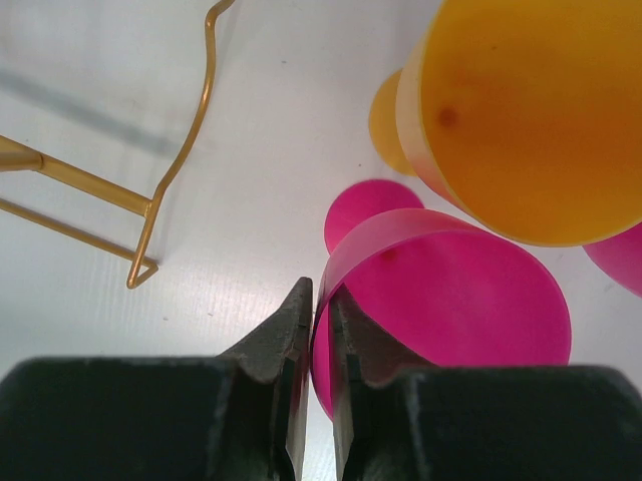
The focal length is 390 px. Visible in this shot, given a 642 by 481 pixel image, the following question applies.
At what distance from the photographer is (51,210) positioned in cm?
28.1

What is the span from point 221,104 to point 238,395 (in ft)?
0.842

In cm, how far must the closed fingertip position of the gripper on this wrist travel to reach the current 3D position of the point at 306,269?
14.2

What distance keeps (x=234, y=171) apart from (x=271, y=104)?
52mm

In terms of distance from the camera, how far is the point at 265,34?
251 mm

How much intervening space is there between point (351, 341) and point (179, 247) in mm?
231

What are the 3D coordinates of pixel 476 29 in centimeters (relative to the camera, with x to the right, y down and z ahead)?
(6.1, -8.4, 15.5)

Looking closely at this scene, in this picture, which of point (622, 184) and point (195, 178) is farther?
point (195, 178)

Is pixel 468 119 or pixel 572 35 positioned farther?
pixel 468 119

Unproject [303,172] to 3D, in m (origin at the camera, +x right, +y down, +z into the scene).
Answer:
(-0.015, -0.047, 0.273)

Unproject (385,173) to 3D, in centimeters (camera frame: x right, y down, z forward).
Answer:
(4.3, -4.6, 27.3)

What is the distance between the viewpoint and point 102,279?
29.4 centimetres

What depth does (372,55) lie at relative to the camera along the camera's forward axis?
0.832 feet

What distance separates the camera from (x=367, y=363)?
2.88 inches

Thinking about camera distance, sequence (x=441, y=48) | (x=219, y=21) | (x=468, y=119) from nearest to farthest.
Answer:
(x=441, y=48) → (x=468, y=119) → (x=219, y=21)

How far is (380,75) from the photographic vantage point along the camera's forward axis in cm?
25.7

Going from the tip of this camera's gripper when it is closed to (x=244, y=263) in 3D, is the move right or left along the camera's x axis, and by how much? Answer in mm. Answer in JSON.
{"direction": "left", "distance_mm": 57}

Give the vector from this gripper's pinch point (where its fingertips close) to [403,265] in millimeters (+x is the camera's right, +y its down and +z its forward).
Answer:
(39, -5, 33)

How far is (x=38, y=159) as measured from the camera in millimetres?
223

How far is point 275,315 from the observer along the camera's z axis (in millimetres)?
105

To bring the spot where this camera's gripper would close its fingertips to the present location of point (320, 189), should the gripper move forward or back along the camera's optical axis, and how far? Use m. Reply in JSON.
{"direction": "forward", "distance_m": 0.126}

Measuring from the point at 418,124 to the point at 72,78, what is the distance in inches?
10.16

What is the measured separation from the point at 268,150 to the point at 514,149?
0.158m

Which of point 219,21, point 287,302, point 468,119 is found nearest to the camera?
point 287,302

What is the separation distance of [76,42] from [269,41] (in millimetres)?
126

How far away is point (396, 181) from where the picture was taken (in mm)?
274
